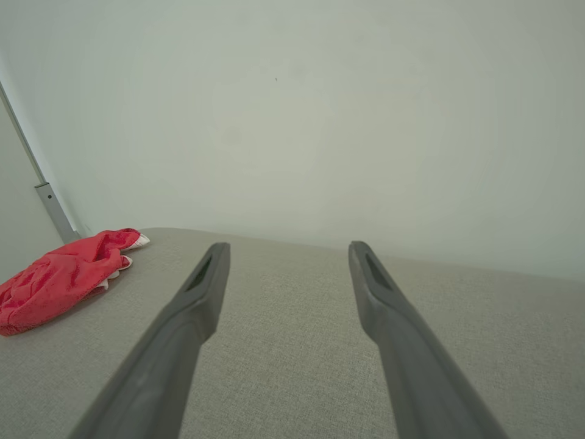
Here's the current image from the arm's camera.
estimated depth of the spot at <526, 35>: 35.9 cm.
estimated depth of the spot at <192, 317>: 7.7 cm.
estimated depth of the spot at <95, 80>: 72.0 cm.
estimated depth of the spot at <61, 274>: 36.6 cm.
estimated depth of the spot at <137, 235>: 50.7 cm.
